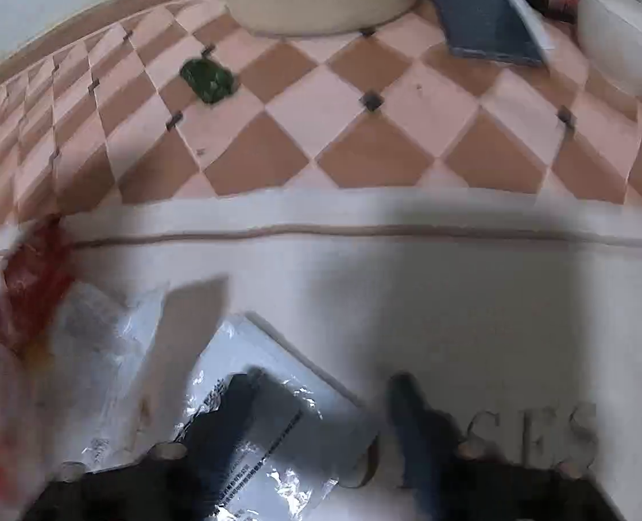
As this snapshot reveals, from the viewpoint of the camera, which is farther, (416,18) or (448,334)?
(416,18)

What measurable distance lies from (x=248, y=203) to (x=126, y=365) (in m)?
0.087

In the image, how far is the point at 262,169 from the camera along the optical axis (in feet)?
0.521

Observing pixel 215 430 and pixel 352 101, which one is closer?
pixel 215 430

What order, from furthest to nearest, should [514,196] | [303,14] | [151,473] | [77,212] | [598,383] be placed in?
[303,14]
[77,212]
[514,196]
[598,383]
[151,473]

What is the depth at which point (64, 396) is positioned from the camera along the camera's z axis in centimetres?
12.1

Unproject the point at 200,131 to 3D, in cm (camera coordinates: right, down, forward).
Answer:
(-6.5, -7.2, 17.6)

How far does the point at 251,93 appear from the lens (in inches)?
7.29

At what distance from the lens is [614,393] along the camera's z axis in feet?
0.325

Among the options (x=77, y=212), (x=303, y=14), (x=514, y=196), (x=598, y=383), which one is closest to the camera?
(x=598, y=383)

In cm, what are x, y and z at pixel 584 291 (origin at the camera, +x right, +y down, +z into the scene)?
(11.2, 1.0, 11.9)

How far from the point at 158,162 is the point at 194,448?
0.151 meters

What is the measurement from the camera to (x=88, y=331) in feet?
0.435

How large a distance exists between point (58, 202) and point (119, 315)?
0.106m

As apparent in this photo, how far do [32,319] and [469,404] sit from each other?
21.2 centimetres

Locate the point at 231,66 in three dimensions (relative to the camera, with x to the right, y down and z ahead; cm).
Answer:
(-5.9, -12.9, 20.2)

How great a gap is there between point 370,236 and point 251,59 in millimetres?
154

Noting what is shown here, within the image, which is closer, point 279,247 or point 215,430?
point 215,430

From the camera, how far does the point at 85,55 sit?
0.870 feet

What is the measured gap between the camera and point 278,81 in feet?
0.614

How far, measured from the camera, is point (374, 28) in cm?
20.4

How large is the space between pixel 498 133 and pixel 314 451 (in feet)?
0.552

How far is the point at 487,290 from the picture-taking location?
0.124m
